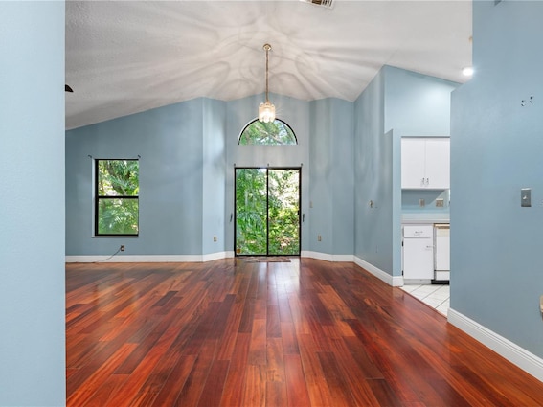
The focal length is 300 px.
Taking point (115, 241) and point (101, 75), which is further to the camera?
point (115, 241)

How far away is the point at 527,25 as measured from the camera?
1.91 m

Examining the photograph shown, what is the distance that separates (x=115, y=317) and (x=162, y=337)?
0.71m

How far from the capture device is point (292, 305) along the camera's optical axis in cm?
302

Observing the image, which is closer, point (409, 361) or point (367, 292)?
point (409, 361)

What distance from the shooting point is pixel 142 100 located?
5.05 m

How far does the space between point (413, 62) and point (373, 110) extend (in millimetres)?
873

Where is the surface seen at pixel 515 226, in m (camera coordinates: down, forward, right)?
(0.15, 1.98, 1.61)

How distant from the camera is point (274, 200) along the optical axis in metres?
6.15

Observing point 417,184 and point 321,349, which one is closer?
point 321,349

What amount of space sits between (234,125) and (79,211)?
3.35 metres

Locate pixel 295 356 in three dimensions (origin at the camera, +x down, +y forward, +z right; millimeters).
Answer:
(1020, 1980, 159)

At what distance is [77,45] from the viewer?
128 inches

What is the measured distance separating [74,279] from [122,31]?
11.0 feet

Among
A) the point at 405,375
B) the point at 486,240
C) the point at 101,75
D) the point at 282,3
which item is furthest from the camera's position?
the point at 101,75

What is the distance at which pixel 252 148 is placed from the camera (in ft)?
20.0

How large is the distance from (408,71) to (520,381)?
3.78 meters

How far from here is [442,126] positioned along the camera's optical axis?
4.17 meters

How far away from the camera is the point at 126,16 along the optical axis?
301 cm

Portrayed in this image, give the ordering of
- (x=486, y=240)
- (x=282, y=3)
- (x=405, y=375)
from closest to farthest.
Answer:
(x=405, y=375) < (x=486, y=240) < (x=282, y=3)

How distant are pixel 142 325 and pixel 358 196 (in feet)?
13.4

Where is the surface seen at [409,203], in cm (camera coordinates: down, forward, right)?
(0, 437, 201)

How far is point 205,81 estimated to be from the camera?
4.96 m
